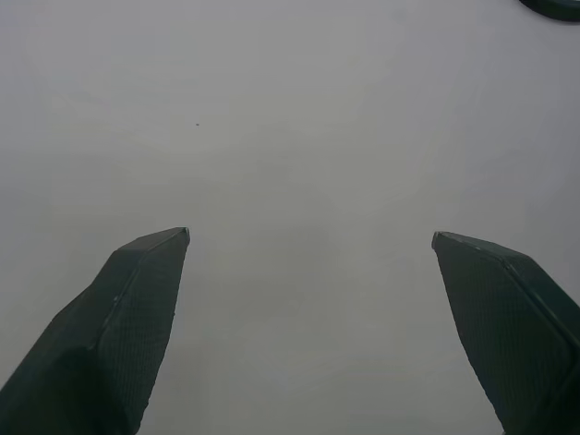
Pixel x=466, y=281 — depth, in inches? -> Roughly 3.3 in from the viewpoint.
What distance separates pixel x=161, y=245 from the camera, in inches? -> I'd estimate 3.1 in.
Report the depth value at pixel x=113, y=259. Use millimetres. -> Looks like 71 mm.
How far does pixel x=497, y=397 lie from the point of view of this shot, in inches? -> 2.8 in from the camera.
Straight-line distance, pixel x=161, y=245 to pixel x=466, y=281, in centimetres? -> They're about 7.0 cm apart.
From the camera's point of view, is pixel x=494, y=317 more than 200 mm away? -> no
